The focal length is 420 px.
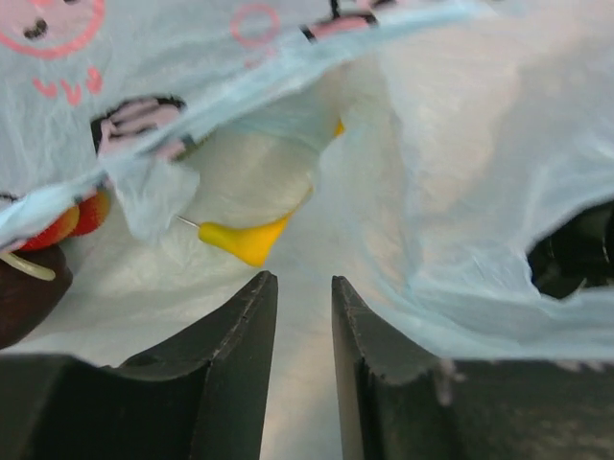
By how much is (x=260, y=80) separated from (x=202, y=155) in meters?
0.191

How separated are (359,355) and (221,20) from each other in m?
0.096

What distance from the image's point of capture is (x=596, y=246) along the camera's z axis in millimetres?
294

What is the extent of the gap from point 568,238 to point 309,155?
0.696ft

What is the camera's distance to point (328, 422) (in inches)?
12.12

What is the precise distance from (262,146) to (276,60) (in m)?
0.193

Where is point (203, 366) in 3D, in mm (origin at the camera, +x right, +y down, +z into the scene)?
(-17, 22, 68)

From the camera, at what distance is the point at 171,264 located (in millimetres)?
289

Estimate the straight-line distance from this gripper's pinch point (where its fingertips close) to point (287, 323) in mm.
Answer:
164

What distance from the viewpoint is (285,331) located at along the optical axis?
305mm

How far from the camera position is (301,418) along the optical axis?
1.007 ft

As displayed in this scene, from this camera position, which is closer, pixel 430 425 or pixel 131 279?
pixel 430 425

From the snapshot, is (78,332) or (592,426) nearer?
(592,426)

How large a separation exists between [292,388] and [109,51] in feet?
0.836

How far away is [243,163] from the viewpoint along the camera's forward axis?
30.1cm

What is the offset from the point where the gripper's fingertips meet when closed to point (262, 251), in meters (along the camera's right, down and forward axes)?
(-0.030, -0.003, 0.147)

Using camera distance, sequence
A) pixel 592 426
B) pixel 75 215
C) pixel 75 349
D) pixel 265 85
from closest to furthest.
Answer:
pixel 592 426 < pixel 265 85 < pixel 75 215 < pixel 75 349

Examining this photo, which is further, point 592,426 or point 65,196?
point 65,196

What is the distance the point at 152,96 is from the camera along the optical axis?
0.124 metres

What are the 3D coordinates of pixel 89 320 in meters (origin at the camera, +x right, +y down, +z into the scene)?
(-0.145, 0.061, 0.277)

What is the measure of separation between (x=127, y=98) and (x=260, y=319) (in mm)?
78

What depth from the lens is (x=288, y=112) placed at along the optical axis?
30.8 centimetres

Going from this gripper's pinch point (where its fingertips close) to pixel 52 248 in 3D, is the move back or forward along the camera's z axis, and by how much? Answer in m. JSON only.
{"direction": "forward", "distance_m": 0.090}

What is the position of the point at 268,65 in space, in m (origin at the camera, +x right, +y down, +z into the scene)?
(-0.011, -0.045, 0.114)

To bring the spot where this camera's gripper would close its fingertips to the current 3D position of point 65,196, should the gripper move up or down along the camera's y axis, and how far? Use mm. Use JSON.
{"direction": "up", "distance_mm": 29}

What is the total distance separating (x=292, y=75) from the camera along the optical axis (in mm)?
115

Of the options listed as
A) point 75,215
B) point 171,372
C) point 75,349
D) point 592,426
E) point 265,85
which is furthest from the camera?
point 75,349
